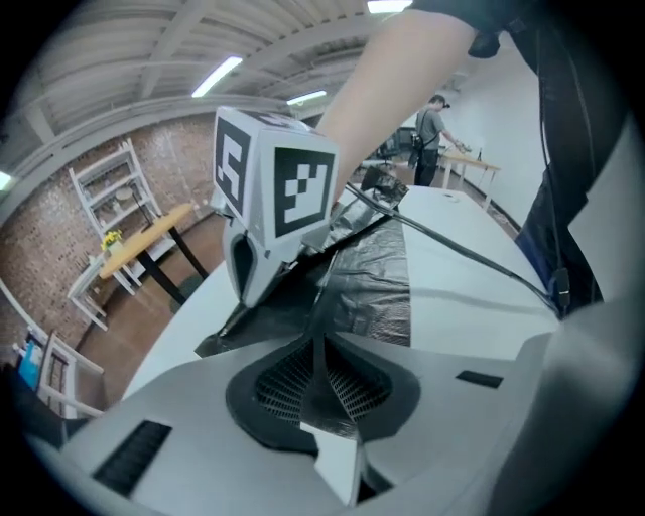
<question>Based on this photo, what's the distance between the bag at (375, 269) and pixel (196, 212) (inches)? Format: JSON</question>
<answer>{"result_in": 151.9}</answer>
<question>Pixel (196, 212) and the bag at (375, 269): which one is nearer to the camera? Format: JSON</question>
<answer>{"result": "bag at (375, 269)"}</answer>
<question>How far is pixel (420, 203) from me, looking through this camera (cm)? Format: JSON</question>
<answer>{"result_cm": 36.0}</answer>
